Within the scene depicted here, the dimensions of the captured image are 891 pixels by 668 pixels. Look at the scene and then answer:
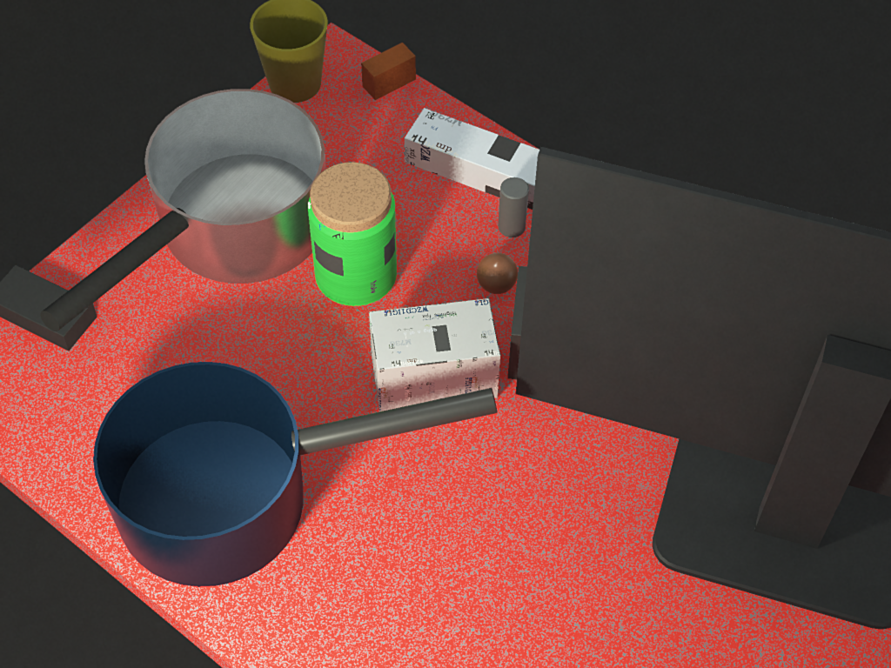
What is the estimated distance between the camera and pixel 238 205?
1.51 meters

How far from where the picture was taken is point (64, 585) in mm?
2124

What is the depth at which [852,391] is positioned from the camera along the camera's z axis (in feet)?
3.61

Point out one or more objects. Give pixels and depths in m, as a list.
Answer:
- jar (353, 233): 1.354 m
- pot (221, 182): 1.527 m

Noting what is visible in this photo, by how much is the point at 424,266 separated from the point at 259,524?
0.36 m

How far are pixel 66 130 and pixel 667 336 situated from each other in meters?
1.70

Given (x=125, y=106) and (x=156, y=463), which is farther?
(x=125, y=106)

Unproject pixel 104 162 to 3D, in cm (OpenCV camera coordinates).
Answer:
(-58.0, -29.3, 256.2)

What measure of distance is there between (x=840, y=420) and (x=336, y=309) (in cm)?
51.7

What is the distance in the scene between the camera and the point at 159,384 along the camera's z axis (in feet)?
4.27

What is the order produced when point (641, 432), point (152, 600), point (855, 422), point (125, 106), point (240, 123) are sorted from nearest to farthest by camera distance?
point (855, 422), point (152, 600), point (641, 432), point (240, 123), point (125, 106)

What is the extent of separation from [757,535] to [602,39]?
5.246ft

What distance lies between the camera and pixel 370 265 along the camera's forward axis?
4.569 feet

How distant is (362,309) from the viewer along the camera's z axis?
1.45m

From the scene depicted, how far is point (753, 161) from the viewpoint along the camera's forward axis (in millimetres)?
2577

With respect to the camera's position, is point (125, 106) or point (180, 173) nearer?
point (180, 173)

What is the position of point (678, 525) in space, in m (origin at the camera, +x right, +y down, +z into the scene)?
(0.202, 0.167, 1.308)

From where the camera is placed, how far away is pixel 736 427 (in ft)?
4.04
